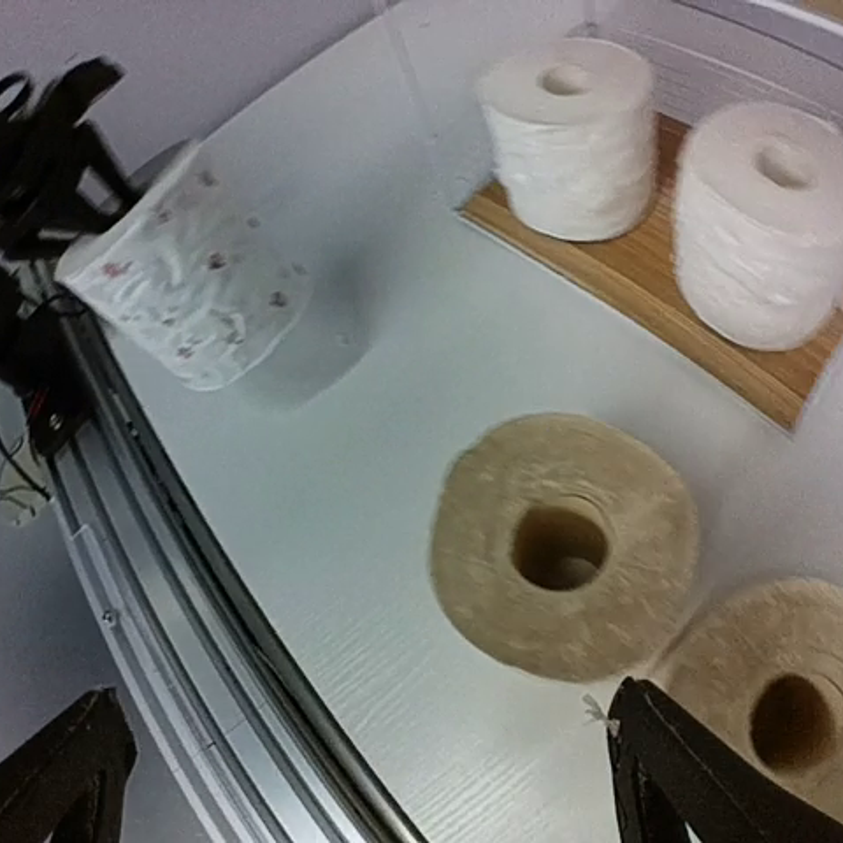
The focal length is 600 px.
Input: Scrolling through this picture from its lower end, which of the white roll near (780, 202) or the beige roll near (796, 668) do you come across first?
Output: the beige roll
Input: Which way, left or right, is the correct direction to pan the camera to centre the beige roll near (796, 668)?
Output: right
